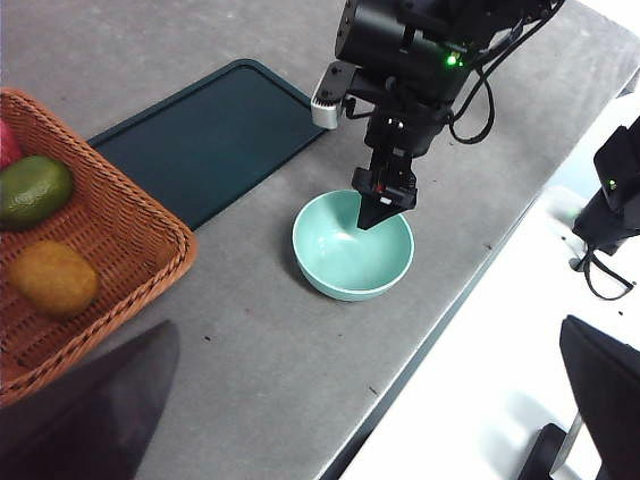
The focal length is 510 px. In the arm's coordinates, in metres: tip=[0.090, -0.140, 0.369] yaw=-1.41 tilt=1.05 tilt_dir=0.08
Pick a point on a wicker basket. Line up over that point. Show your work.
Wicker basket: at (126, 230)
Where the gripper would land: below the image
Error right in the image ≈ -0.191 m
Error up in the image ≈ 0.242 m
Image right, in the arm's axes = (cos(yaw), sin(yaw)) = (cos(-1.41), sin(-1.41)) = (0.160, -0.987)
Image up, in the arm's axes = (-sin(yaw), cos(yaw)) = (0.987, 0.160)
Move = error right × image right + error up × image up = -0.191 × (0.160, -0.987) + 0.242 × (0.987, 0.160) = (0.208, 0.227) m
New position = tip + move = (0.090, -0.140) + (0.208, 0.227) = (0.298, 0.087) m
Length of the move = √(0.208² + 0.227²) = 0.308 m
Lined up before the move (within 0.02 m)? 0.308 ≥ 0.02, so no
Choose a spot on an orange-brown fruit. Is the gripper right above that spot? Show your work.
Orange-brown fruit: at (51, 277)
Where the gripper would land: below the image
Error right in the image ≈ -0.224 m
Error up in the image ≈ 0.171 m
Image right, in the arm's axes = (cos(yaw), sin(yaw)) = (cos(-1.41), sin(-1.41)) = (0.160, -0.987)
Image up, in the arm's axes = (-sin(yaw), cos(yaw)) = (0.987, 0.160)
Move = error right × image right + error up × image up = -0.224 × (0.160, -0.987) + 0.171 × (0.987, 0.160) = (0.133, 0.248) m
New position = tip + move = (0.090, -0.140) + (0.133, 0.248) = (0.223, 0.108) m
Length of the move = √(0.133² + 0.248²) = 0.281 m
Lined up (within 0.02 m)? 0.281 ≥ 0.02, so no
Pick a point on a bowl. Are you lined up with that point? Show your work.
Bowl: at (342, 264)
Where the gripper would land: below the image
Error right in the image ≈ 0.017 m
Error up in the image ≈ 0.244 m
Image right, in the arm's axes = (cos(yaw), sin(yaw)) = (cos(-1.41), sin(-1.41)) = (0.160, -0.987)
Image up, in the arm's axes = (-sin(yaw), cos(yaw)) = (0.987, 0.160)
Move = error right × image right + error up × image up = 0.017 × (0.160, -0.987) + 0.244 × (0.987, 0.160) = (0.244, 0.022) m
New position = tip + move = (0.090, -0.140) + (0.244, 0.022) = (0.334, -0.118) m
Length of the move = √(0.244² + 0.022²) = 0.245 m
Lined up (within 0.02 m)? 0.245 ≥ 0.02, so no
